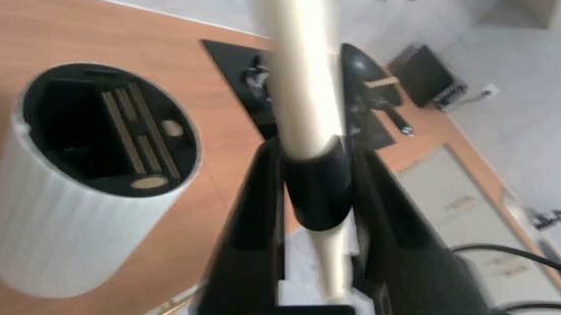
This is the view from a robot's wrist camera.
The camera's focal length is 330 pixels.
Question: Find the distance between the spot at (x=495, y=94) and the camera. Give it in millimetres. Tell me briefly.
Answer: It's about 1809 millimetres away.

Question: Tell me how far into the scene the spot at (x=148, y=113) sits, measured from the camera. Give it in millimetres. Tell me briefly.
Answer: About 303 millimetres.

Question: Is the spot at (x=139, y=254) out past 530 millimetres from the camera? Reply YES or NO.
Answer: NO

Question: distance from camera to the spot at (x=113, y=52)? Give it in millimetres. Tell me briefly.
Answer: The spot at (x=113, y=52) sits about 611 millimetres away.

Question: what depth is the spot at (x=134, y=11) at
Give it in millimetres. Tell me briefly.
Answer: 733 millimetres.

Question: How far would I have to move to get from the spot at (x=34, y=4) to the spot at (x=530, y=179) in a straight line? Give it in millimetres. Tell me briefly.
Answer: That's roughly 2156 millimetres.

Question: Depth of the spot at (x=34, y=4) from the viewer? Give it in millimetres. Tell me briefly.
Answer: Looks like 553 millimetres.

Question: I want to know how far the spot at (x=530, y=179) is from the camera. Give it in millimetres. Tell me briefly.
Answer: I'd say 1747 millimetres.

